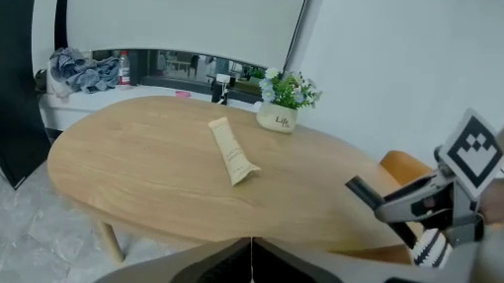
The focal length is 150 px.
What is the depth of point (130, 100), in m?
0.40
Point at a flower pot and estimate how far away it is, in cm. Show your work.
Position in the image: (277, 118)
Endpoints: (257, 112), (296, 123)
Size in pixels = sqrt((296 - 257)**2 + (123 - 112)**2) = 41 px
True size ~ 12.4 cm
Depth = focal length * true size / size in pixels = 150 * 12.4 / 41 = 45.4 cm
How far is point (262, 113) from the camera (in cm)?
43.2
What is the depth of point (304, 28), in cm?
53.3
